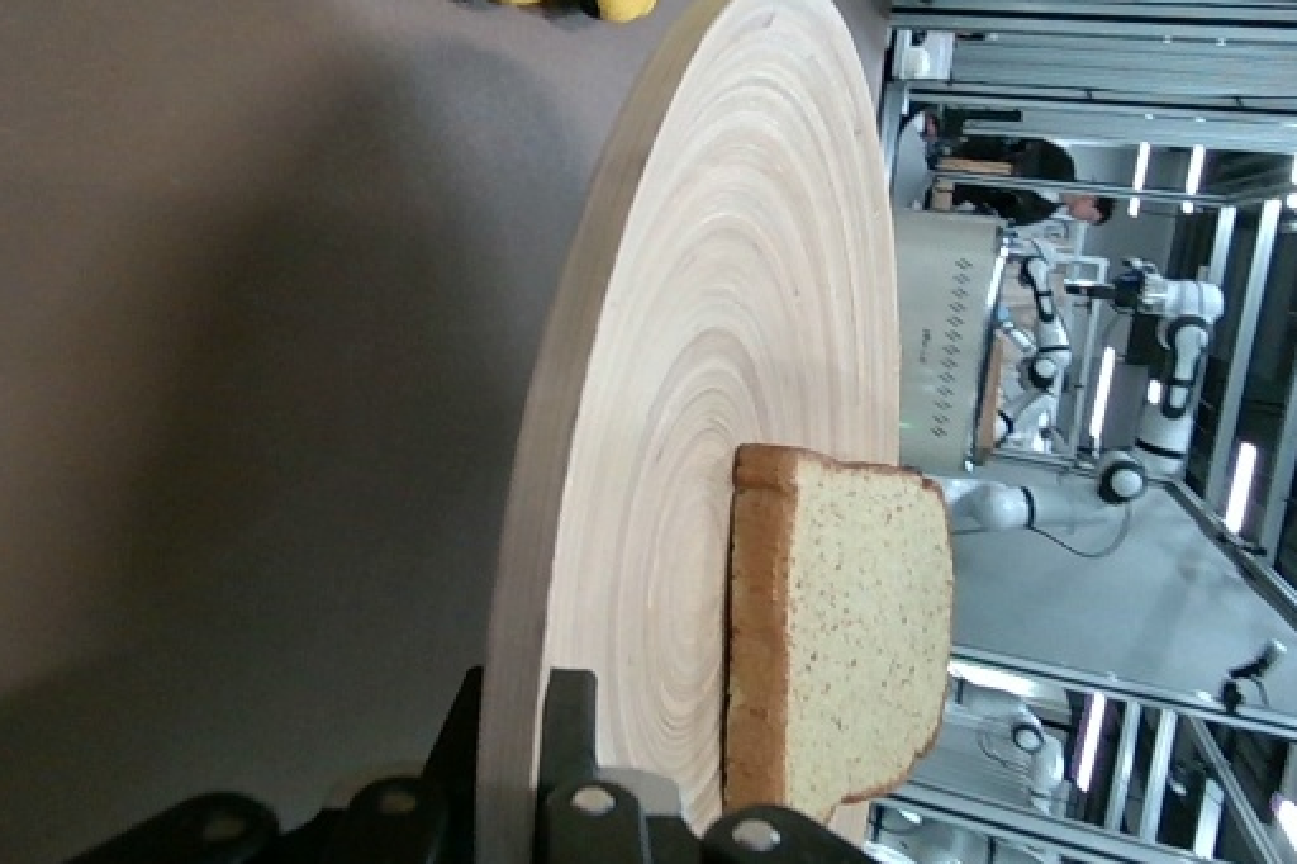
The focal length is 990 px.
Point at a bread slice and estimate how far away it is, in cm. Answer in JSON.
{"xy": [839, 546], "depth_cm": 29.7}
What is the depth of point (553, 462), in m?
0.132
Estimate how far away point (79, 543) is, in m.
0.162
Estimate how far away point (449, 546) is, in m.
0.290
